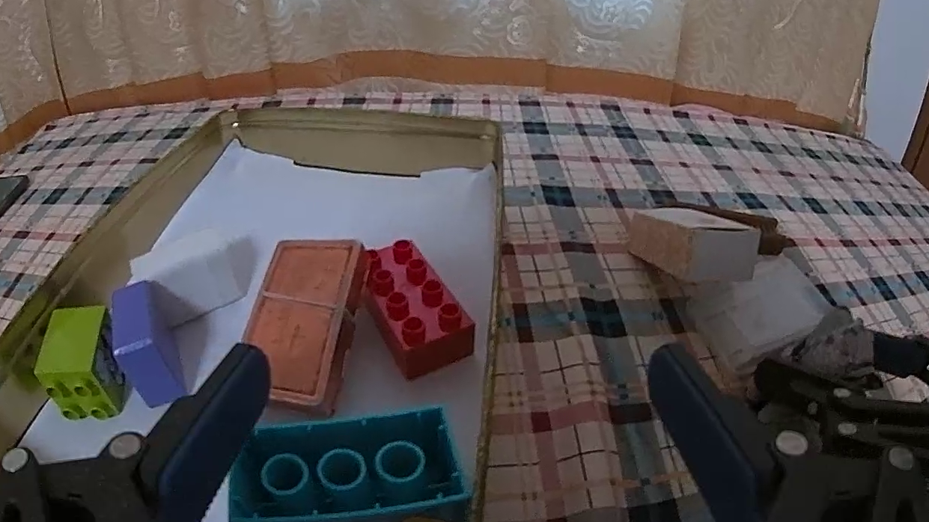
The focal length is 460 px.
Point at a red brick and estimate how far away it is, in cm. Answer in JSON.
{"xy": [422, 315], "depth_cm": 18.3}
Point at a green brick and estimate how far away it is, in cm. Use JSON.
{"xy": [74, 360], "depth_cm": 12.6}
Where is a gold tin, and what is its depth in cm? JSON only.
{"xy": [351, 117], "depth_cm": 29.1}
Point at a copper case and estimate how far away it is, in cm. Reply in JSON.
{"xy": [310, 323], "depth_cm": 16.5}
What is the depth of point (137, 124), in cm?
39.2
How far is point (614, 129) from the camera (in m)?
0.399
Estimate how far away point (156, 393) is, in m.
0.146
